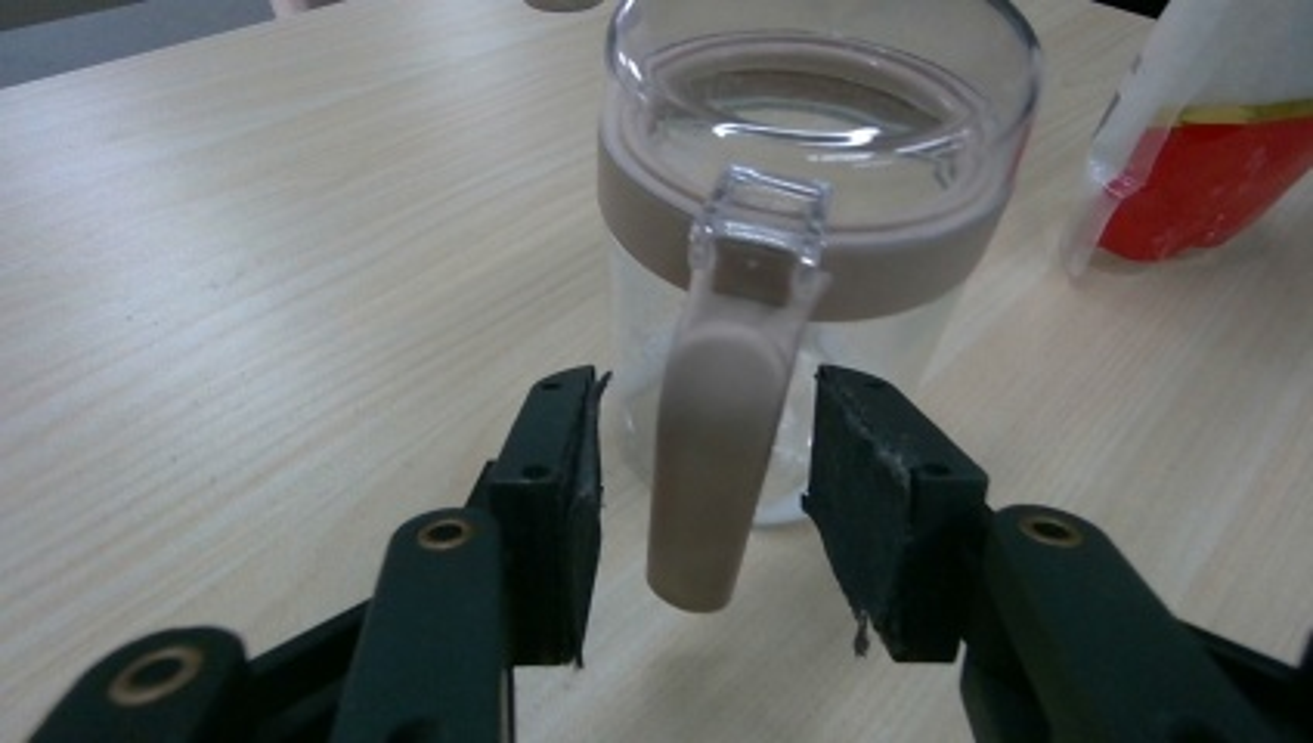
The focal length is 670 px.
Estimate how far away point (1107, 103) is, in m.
0.339
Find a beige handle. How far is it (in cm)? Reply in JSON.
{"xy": [713, 450], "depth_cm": 8.3}
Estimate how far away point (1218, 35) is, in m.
0.183
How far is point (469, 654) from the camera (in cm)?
5.5
